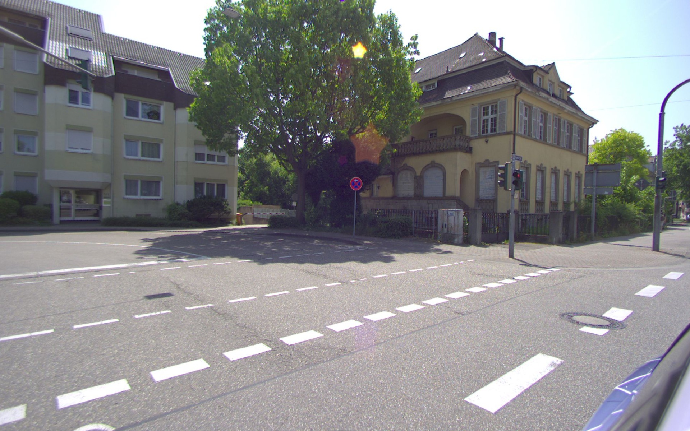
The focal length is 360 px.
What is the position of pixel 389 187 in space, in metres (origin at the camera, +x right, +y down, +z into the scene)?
(3.71, -1.78, 27.17)

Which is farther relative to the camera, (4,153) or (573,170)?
(573,170)

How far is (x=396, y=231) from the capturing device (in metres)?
17.2

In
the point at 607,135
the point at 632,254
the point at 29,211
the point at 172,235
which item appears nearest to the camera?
the point at 632,254

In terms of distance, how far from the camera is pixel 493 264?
1029 centimetres

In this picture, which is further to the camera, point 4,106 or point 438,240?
point 4,106

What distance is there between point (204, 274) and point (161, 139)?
2145cm

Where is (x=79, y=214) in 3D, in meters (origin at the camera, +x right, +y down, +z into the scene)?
(-20.60, 0.21, 28.21)

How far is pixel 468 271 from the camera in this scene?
9.17 meters

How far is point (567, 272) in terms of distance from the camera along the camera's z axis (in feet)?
30.1

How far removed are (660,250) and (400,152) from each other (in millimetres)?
15775

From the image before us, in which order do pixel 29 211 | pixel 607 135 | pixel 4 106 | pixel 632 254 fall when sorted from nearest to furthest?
1. pixel 632 254
2. pixel 29 211
3. pixel 4 106
4. pixel 607 135

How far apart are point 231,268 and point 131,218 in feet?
55.6

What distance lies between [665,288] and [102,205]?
28.6 m

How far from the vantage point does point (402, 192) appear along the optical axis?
1039 inches

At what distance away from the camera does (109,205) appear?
966 inches

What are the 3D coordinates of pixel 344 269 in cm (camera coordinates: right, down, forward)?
(10, 147, 932)

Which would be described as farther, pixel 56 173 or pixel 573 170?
pixel 573 170

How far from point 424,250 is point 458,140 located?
38.1 ft

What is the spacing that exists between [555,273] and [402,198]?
17242 millimetres

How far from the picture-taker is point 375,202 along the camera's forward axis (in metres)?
28.3

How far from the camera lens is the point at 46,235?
17570 millimetres

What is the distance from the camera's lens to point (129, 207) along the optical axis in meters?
25.2
